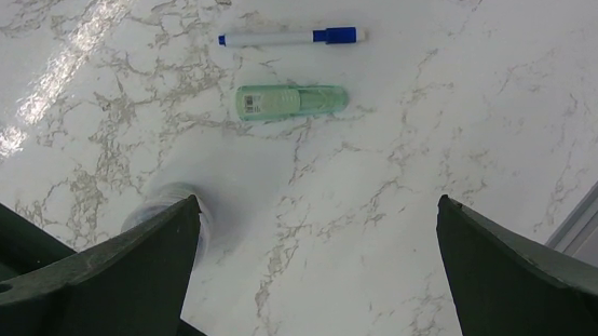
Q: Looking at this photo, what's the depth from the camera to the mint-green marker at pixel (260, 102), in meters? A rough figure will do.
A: Estimated at 0.32 m.
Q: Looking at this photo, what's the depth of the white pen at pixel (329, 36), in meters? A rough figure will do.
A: Estimated at 0.32 m.
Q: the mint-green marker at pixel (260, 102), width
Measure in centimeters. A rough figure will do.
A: I'd estimate 2 cm.
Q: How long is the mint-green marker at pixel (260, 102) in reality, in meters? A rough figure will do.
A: Best guess, 0.09 m.
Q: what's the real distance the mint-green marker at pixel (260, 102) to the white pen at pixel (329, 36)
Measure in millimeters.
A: Best guess: 73 mm.
